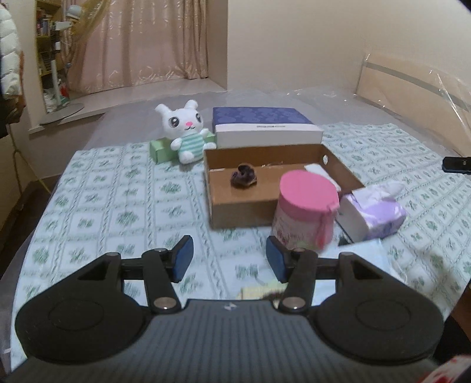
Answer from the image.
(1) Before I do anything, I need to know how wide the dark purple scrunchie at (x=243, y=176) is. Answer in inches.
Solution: It's about 2.4 inches across.
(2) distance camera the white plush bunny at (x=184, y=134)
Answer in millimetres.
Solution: 563 millimetres, roughly.
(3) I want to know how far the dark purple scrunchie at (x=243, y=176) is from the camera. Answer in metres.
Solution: 0.503 metres.
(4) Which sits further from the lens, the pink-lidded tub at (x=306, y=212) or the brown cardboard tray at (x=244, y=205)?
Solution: The farther one is the brown cardboard tray.
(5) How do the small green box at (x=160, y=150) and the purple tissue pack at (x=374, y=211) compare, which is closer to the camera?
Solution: The purple tissue pack sits closer.
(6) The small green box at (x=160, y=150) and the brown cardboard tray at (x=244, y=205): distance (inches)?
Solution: Close to 13.0 inches.
